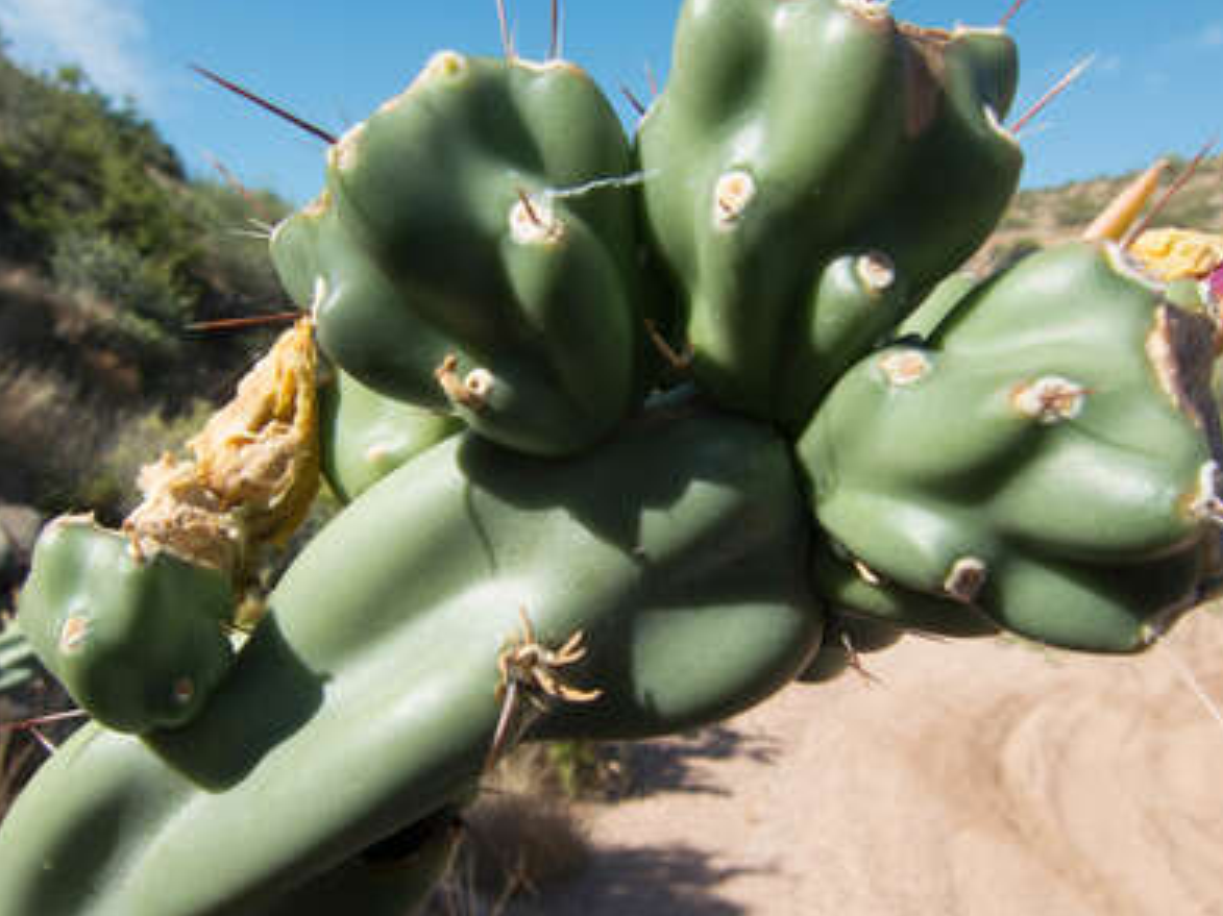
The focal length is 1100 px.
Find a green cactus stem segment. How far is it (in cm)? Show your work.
Position in the image: (814, 179)
Endpoints: (724, 401), (886, 10)
Size in the image = √((886 - 724)² + (401 - 10)²) = 423 px
Physical size ≈ 3.8 cm
Depth = focal length × physical size / size in the image = 1100 × 3.8 / 423 = 9.9 cm
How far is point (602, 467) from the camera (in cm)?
10.8
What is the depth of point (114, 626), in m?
0.10
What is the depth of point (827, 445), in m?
0.10
